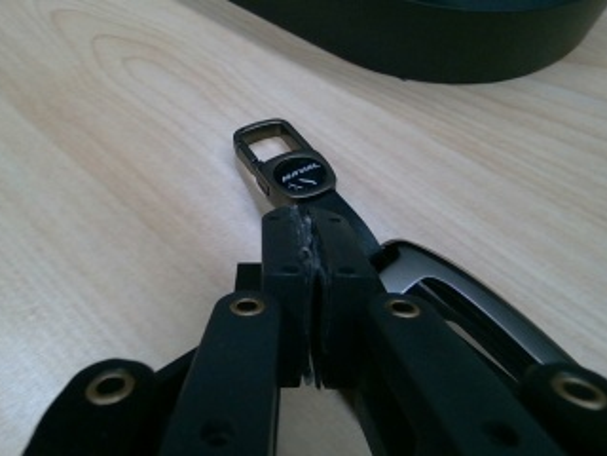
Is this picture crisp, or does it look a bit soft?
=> It looks a bit soft and grainy, with fine details such as the small lettering blurred.
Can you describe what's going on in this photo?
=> A black two-fingered gripper reaches in from the bottom of the view over a pale wood-grain surface. Between and beyond its closed fingertips lies a dark metal clip with a round black emblem, joined to a dark strap and a curved, glossy grey and black piece. Part of a large dark object with a rounded edge shows at the top.
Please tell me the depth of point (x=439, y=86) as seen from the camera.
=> Estimated at 16.6 centimeters.
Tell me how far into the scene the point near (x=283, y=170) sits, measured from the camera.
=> I'd say 11.7 centimeters.
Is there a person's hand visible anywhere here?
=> No, there is no hand in view.
